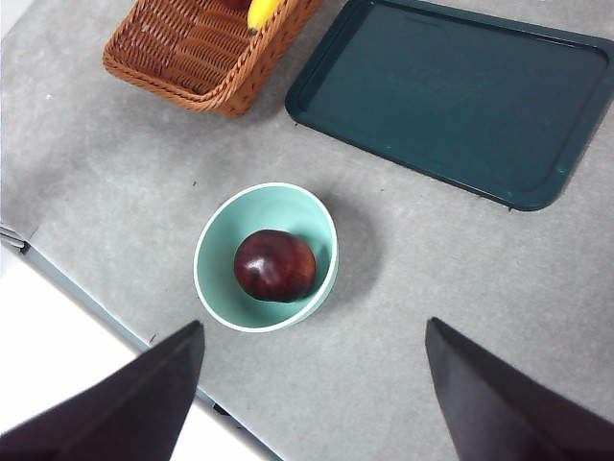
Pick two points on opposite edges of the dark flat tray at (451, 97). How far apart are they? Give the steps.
True span ~ 27.2 cm
Edge pixels: (327, 33), (591, 136)
Apparent span = sqrt((591 - 327)**2 + (136 - 33)**2) = 283 px
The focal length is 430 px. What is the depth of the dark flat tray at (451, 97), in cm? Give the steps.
Distance from the camera = focal length * true span / apparent span = 430 * 27.2 / 283 = 41.3 cm
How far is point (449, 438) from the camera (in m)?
0.30
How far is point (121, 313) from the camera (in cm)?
42.3
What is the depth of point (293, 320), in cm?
30.2
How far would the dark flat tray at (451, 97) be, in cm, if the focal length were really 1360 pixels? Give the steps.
Distance from the camera = focal length * true span / apparent span = 1360 * 27.2 / 283 = 130.7 cm
